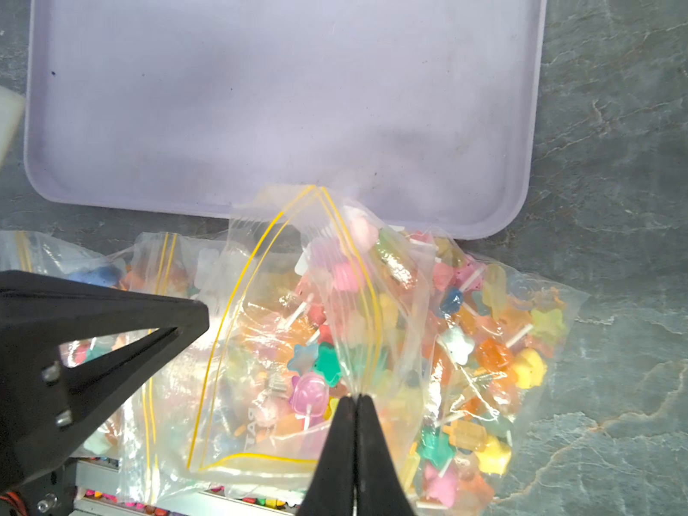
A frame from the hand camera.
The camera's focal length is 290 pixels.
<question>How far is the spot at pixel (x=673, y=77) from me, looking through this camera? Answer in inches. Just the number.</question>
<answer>7.0</answer>
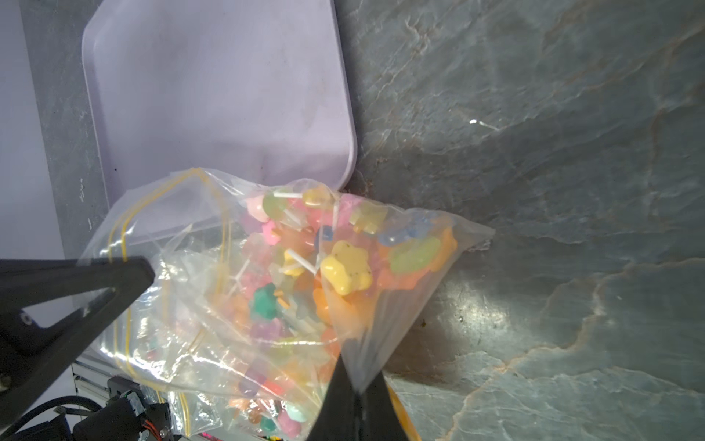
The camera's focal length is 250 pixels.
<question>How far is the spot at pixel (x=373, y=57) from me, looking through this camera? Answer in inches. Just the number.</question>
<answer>6.3</answer>
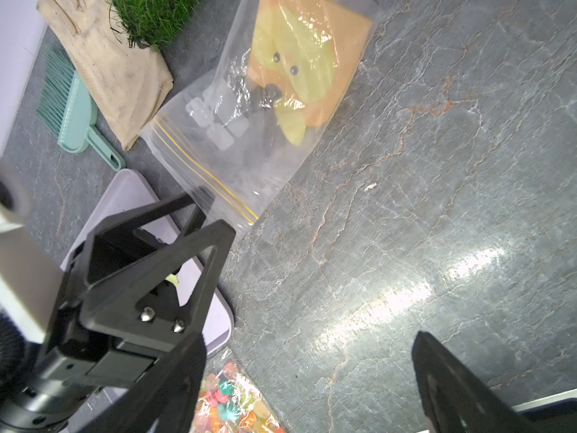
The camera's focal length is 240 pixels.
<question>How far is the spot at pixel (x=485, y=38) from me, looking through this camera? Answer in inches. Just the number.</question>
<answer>7.0</answer>
